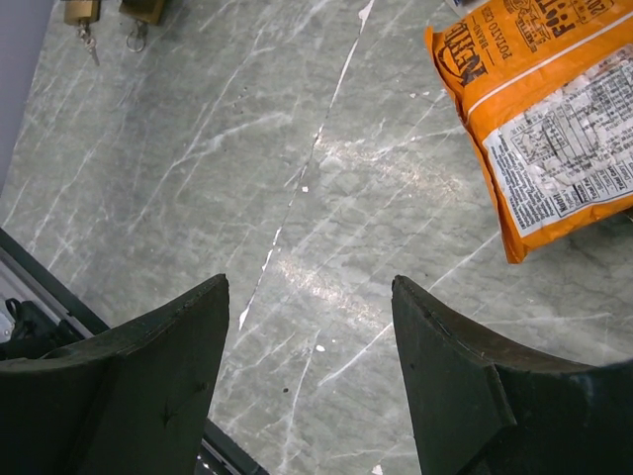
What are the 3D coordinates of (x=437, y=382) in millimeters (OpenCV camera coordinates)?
(26, 34, 89)

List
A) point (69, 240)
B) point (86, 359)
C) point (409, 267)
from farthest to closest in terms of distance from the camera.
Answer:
point (69, 240)
point (409, 267)
point (86, 359)

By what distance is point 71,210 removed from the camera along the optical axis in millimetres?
521

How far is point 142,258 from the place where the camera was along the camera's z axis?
45.2 centimetres

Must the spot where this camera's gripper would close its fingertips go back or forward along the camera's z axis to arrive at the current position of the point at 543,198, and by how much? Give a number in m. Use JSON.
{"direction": "forward", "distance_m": 0.061}

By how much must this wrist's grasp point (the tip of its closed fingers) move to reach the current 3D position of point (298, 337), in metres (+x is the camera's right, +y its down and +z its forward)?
(-0.018, 0.074, 0.203)

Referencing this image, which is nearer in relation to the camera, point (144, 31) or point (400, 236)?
point (400, 236)

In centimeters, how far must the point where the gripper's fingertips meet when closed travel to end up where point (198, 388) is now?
5.5

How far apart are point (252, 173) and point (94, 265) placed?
0.878ft

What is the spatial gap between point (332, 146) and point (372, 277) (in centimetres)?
12.0

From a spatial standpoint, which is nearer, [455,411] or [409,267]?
[455,411]

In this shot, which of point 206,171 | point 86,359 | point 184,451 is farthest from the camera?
point 206,171

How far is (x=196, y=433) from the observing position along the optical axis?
112 millimetres

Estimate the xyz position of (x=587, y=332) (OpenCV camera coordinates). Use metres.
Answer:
(0.174, 0.064, 0.254)

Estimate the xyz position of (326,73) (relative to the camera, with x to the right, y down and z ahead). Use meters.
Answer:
(0.003, -0.146, 0.351)

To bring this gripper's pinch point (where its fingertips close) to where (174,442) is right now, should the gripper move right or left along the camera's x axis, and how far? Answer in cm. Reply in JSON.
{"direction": "left", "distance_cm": 3.2}

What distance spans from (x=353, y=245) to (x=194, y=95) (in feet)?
0.824

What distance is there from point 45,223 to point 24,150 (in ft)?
0.420

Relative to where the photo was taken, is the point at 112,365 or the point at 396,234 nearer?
the point at 112,365

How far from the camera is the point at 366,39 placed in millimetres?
335

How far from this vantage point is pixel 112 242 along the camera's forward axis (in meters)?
0.478

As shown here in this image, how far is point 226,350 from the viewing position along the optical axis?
15.34 inches

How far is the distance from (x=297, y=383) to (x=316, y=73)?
0.927 feet

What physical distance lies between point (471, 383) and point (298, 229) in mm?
295

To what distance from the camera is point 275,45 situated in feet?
1.240

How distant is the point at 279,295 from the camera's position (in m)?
0.363

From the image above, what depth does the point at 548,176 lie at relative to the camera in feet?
0.680
